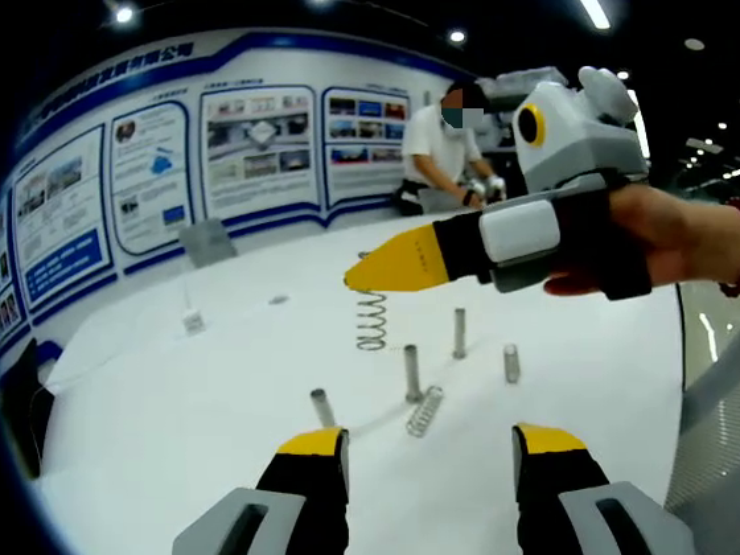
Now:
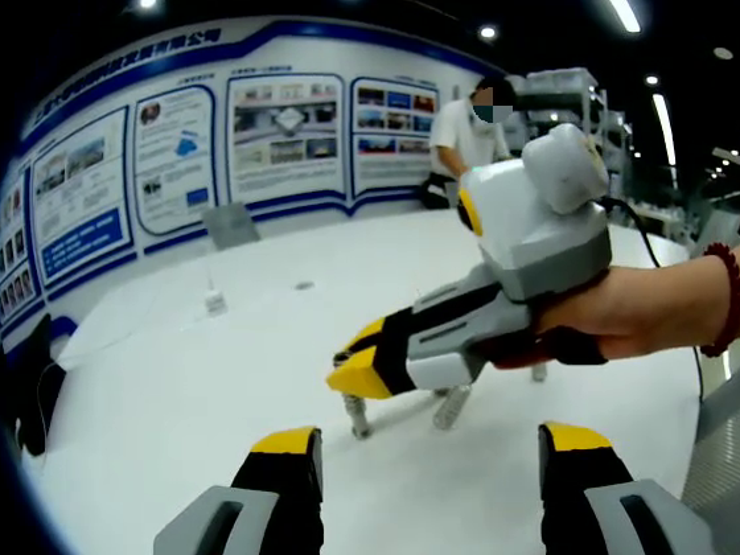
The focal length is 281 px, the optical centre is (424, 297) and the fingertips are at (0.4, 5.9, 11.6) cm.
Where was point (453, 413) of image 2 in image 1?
[425, 419]
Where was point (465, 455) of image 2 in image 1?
[441, 459]
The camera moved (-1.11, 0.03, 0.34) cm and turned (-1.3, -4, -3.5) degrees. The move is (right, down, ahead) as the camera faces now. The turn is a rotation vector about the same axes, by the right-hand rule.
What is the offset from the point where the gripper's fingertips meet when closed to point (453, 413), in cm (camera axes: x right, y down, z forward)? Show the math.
In image 1: (425, 419)
Lens distortion: too large to triangulate
Estimated depth ≈ 21.9 cm
Right of the camera ≈ 2.4 cm
Down from the camera ≈ 9.7 cm
From the fingertips = (right, down, depth) − fingertips = (2.4, 9.7, 21.9) − (0.4, 5.9, 11.6) = (2.0, 3.8, 10.3) cm
Is that point where the fingertips would close? no
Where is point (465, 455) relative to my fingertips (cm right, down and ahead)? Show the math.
In image 1: (441, 459)
Lens distortion: too large to triangulate
Estimated depth ≈ 18.7 cm
Right of the camera ≈ 3.1 cm
Down from the camera ≈ 11.9 cm
From the fingertips = (right, down, depth) − fingertips = (3.1, 11.9, 18.7) − (0.4, 5.9, 11.6) = (2.7, 6.0, 7.1) cm
Is that point where the fingertips would close? no
